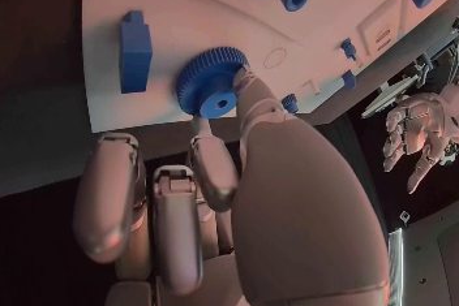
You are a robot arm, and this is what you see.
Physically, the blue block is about 3.0 cm in length.
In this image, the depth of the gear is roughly 11.1 cm.
